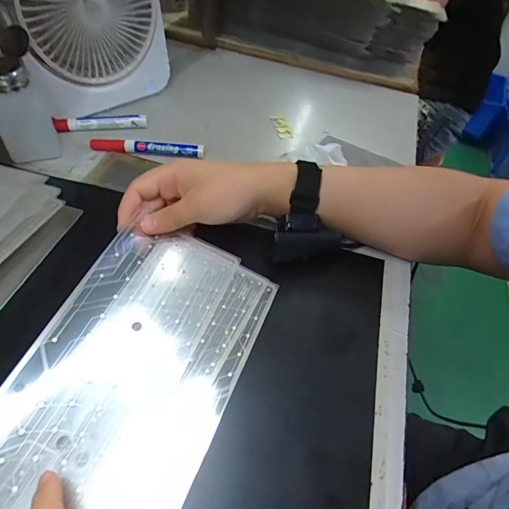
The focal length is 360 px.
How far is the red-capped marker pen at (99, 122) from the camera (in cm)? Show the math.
Edge pixels: (53, 125), (147, 120)
Actual span parallel to the image plane ~ 12.7 cm
Span in pixels = sqrt((147 - 53)**2 + (125 - 120)**2) = 94 px
Distance = focal length * actual span / span in pixels = 360 * 12.7 / 94 = 48.6 cm
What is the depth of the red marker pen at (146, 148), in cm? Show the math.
Edge pixels: (89, 144), (204, 152)
Actual span parallel to the image plane ~ 14.7 cm
Span in pixels = sqrt((204 - 89)**2 + (152 - 144)**2) = 115 px
Distance = focal length * actual span / span in pixels = 360 * 14.7 / 115 = 46.0 cm
